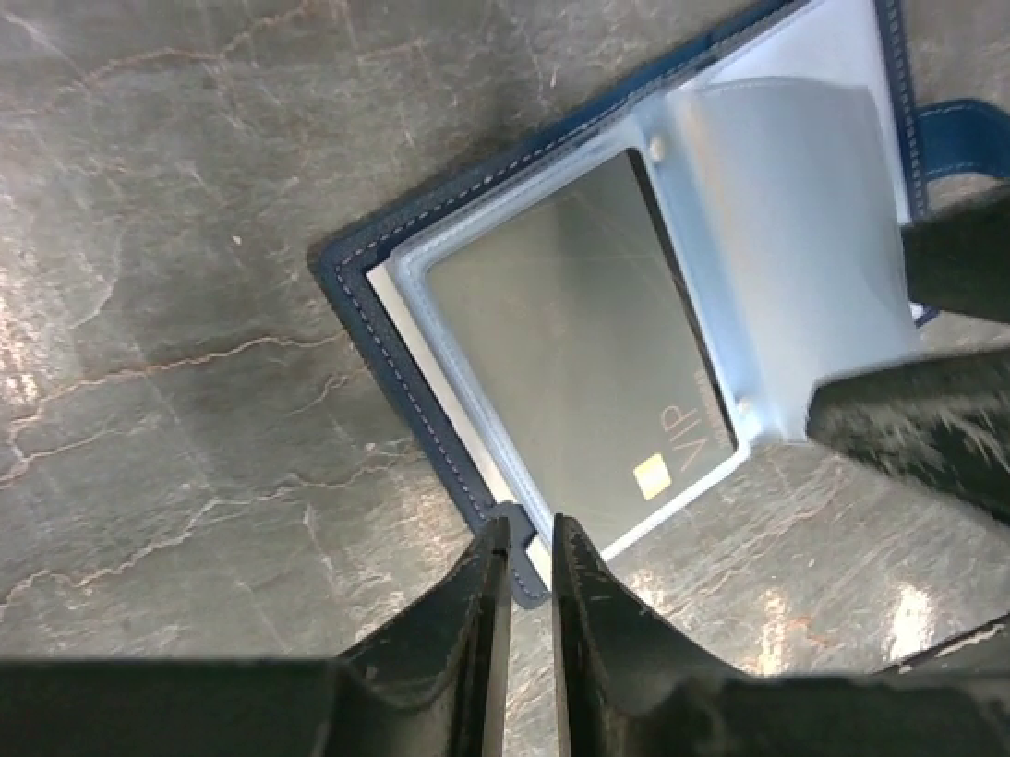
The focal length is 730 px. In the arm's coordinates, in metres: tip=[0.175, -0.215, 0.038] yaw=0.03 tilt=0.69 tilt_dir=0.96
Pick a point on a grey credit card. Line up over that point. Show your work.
Grey credit card: at (562, 305)
Going straight down, the gripper lands at: (479, 495)
Gap right in the picture ≈ 0.017 m
Gap up in the picture ≈ 0.044 m
Picture right, in the arm's axes = (cos(yaw), sin(yaw)) = (cos(0.03), sin(0.03)) = (1.000, 0.030)
Picture up, in the arm's axes = (-sin(yaw), cos(yaw)) = (-0.030, 1.000)
Move = gap right * picture right + gap up * picture up = 0.017 * (1.000, 0.030) + 0.044 * (-0.030, 1.000) = (0.016, 0.045) m
Goal = tip + move = (0.175, -0.215) + (0.016, 0.045) = (0.191, -0.170) m
Distance to move = sqrt(0.016^2 + 0.045^2) = 0.048 m
Lined up before the move (within 0.02 m)? 0.048 >= 0.02, so no
